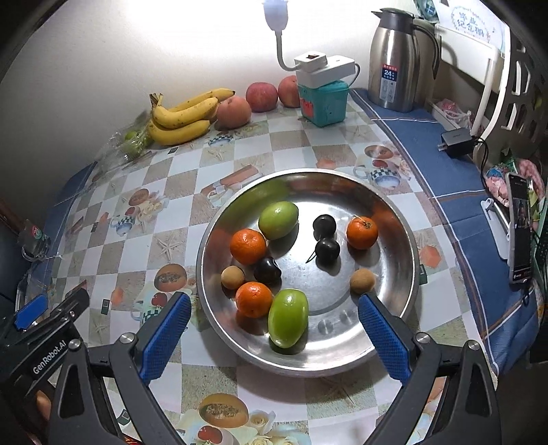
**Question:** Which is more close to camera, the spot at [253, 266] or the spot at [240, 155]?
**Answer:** the spot at [253, 266]

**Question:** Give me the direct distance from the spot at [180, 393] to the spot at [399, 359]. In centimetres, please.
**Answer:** 22.8cm

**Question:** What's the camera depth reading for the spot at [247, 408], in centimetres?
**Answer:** 15.5cm

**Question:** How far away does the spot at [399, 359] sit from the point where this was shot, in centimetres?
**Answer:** 6.0cm

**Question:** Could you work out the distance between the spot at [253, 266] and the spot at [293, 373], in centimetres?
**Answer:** 12.8cm

